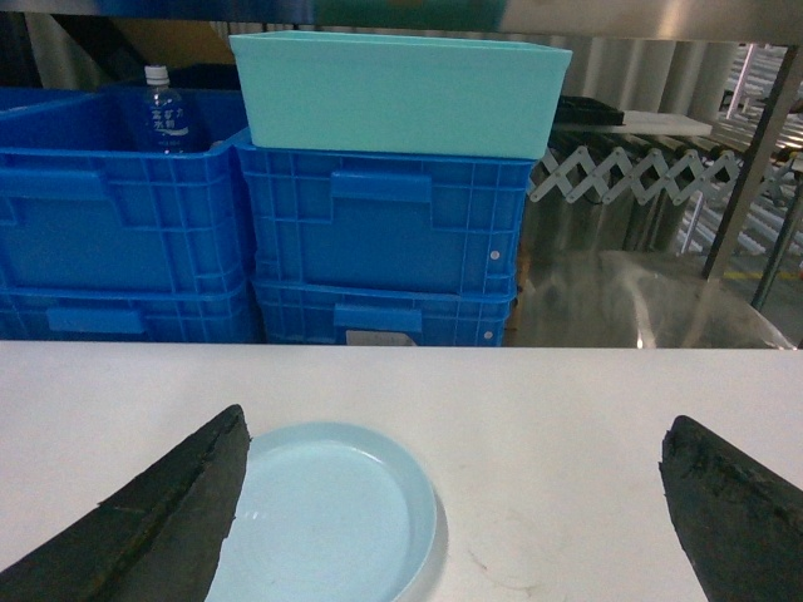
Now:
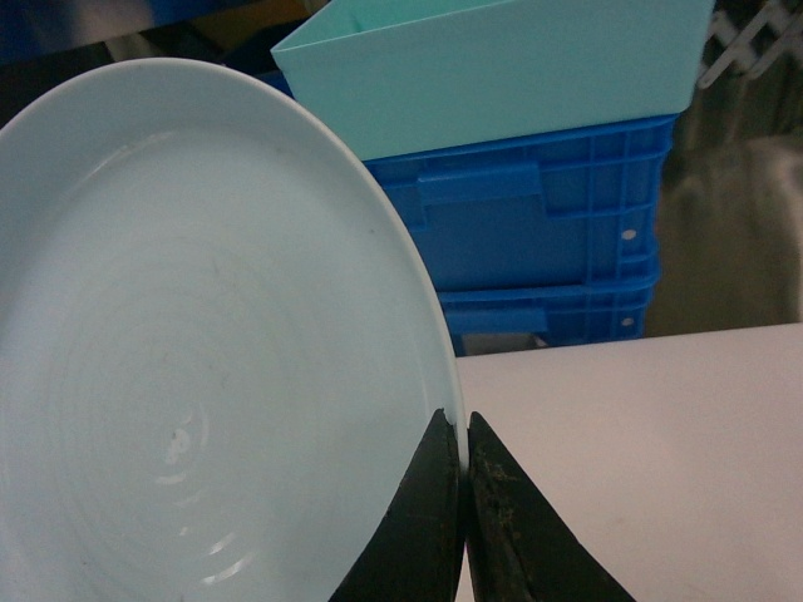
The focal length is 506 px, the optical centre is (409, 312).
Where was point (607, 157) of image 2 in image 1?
[484, 184]
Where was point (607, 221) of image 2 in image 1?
[480, 239]
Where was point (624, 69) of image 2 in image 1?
[500, 116]
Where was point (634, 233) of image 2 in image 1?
[498, 255]
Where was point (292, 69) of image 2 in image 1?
[245, 55]
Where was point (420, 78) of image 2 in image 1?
[349, 87]
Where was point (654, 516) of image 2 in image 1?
[489, 464]
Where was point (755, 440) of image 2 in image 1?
[573, 420]
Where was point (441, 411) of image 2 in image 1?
on the gripper
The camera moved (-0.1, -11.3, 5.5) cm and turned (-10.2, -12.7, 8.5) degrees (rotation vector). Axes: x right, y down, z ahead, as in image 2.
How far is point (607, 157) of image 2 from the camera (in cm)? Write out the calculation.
In image 1: (484, 184)
Lens distortion: small
Corrected for the turn = (484, 184) rotated by (10.2, 12.7, -8.5) degrees = (584, 51)
Shift in y = 51 - 157 = -106 px
Pixels from centre = 51 - 312 = -261 px
Depth = (focal length * move down - pixels from centre * move ahead) / shift = (506 * (-11.3) - (-261) * 5.5) / (-106) = (-5717.8 - (-1435.5)) / (-106) = -4282.3 / (-106) = 40.4 cm
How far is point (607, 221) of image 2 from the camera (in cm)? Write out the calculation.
In image 1: (480, 239)
Lens distortion: small
Corrected for the turn = (480, 239) rotated by (10.2, 12.7, -8.5) degrees = (586, 117)
Shift in y = 117 - 221 = -104 px
Pixels from centre = 117 - 312 = -195 px
Depth = (focal length * move down - pixels from centre * move ahead) / shift = (506 * (-11.3) - (-195) * 5.5) / (-104) = (-5717.8 - (-1072.5)) / (-104) = -4645.3 / (-104) = 44.7 cm
